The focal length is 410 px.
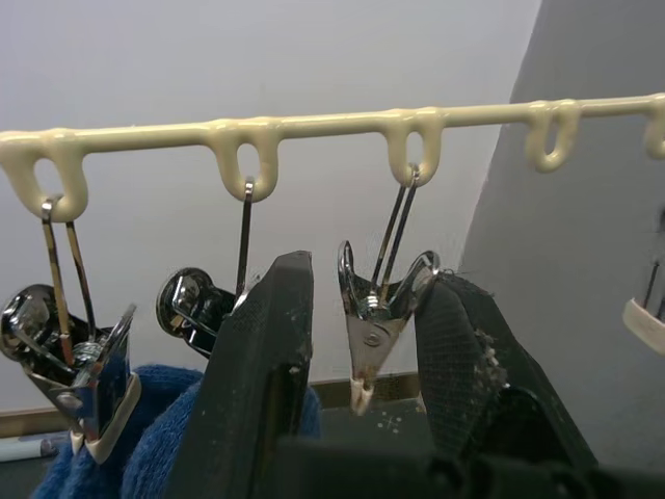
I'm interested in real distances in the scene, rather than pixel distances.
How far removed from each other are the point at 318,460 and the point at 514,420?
0.112 feet

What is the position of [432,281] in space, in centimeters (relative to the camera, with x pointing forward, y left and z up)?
(9.0, -2.2, -0.7)

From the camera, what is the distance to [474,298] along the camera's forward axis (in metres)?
0.081

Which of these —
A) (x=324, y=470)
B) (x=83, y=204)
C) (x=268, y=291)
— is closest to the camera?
(x=324, y=470)

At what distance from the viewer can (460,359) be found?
7.3 centimetres

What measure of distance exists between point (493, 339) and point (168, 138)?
10.4 cm

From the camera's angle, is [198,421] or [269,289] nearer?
[198,421]

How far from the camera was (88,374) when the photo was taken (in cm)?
14.5

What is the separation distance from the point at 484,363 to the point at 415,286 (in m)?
0.030

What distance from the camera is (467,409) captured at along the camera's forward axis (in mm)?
69

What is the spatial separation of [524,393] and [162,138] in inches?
4.60

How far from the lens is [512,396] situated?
0.063 meters

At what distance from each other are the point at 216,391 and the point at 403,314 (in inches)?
1.98

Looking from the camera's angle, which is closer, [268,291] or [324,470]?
[324,470]

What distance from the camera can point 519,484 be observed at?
46mm

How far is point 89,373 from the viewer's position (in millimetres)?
144

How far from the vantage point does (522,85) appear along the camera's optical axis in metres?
0.748

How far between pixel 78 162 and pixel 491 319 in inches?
4.31

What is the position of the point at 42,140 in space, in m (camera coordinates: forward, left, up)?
(0.100, 0.072, 0.027)

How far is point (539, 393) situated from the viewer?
2.51 inches

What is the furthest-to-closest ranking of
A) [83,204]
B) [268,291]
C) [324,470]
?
[83,204] → [268,291] → [324,470]

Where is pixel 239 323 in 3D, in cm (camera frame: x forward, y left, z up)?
(7.2, 1.6, -1.3)
